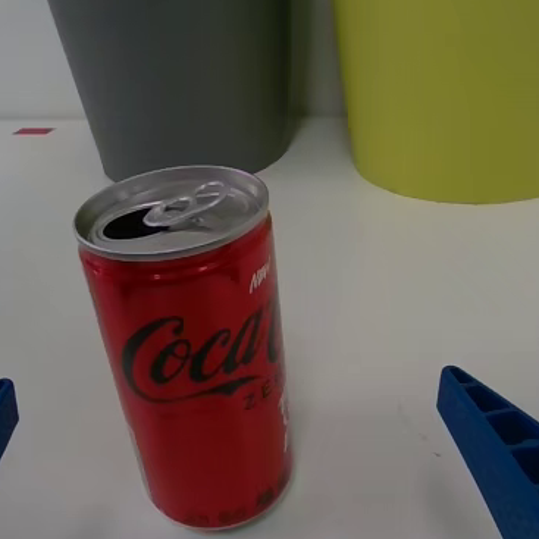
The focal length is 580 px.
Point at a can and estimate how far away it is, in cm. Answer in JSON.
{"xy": [182, 288], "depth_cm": 13.4}
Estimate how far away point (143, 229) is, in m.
0.148
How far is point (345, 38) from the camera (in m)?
0.361
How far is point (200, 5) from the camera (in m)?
0.361
